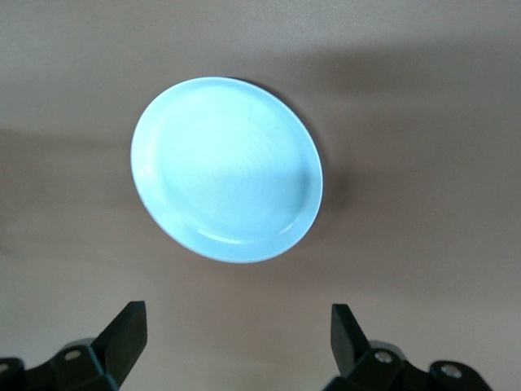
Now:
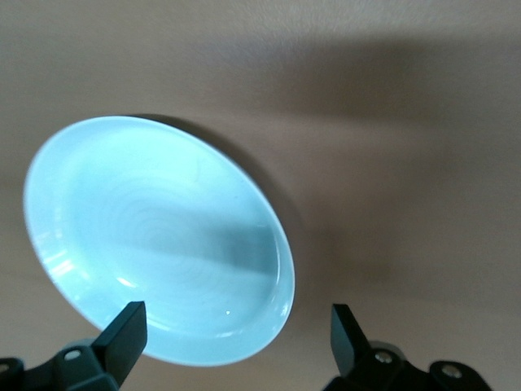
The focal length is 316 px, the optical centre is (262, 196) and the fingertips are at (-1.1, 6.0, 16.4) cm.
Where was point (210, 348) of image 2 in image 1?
[261, 248]
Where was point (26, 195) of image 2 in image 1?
[132, 146]
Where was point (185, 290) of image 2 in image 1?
[241, 206]
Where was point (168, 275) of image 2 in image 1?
[228, 196]
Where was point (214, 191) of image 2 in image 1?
[261, 125]
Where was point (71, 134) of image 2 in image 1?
[165, 95]
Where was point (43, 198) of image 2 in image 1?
[142, 145]
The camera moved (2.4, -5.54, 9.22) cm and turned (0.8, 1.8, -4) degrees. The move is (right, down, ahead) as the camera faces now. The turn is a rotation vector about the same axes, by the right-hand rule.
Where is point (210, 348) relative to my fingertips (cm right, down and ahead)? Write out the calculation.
Same point in image 1: (261, 248)
Lens distortion: small
Without the rotation = (261, 248) rotated by (-0.8, -1.8, 4) degrees = (247, 252)
Parallax in y = 252 − 348 = -96 px
Pixels from centre = 252 − 196 = 56 px
Depth = (focal length × move down − pixels from centre × move ahead) ÷ parallax = (316 × (-5.54) − 56 × 9.22) ÷ (-96) = (-1750.64 − 516.32) ÷ (-96) = -2266.96 ÷ (-96) = 23.6 cm
Right of the camera = (x − centre x) × depth ÷ focal length = (210 − 262) × 23.6 ÷ 316 = -3.9 cm
Down from the camera = (y − centre y) × depth ÷ focal length = (348 − 196) × 23.6 ÷ 316 = 11.4 cm
Offset = (right, down, depth) − fingertips = (-3.9, 11.4, 23.6) − (-1.1, 6.0, 16.4) = (-2.8, 5.4, 7.2) cm
Between the fingers? no
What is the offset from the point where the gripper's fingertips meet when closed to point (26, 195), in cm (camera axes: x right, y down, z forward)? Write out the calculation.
Same point in image 1: (132, 146)
Lens distortion: small
Without the rotation = (132, 146) rotated by (-0.8, -1.8, 4) degrees = (124, 140)
Parallax in x = 124 − 26 = 98 px
Pixels from centre = 124 − 262 = -138 px
Depth = (focal length × move right − pixels from centre × move ahead) ÷ parallax = (316 × 2.4 − (-138) × 9.22) ÷ 98 = (758.4 − (-1272.36)) ÷ 98 = 2030.76 ÷ 98 = 20.7 cm
Right of the camera ≈ -15.7 cm
Down from the camera ≈ -0.1 cm
Offset = (right, down, depth) − fingertips = (-15.7, -0.1, 20.7) − (-1.1, 6.0, 16.4) = (-14.6, -6.1, 4.3) cm
Between the fingers? no
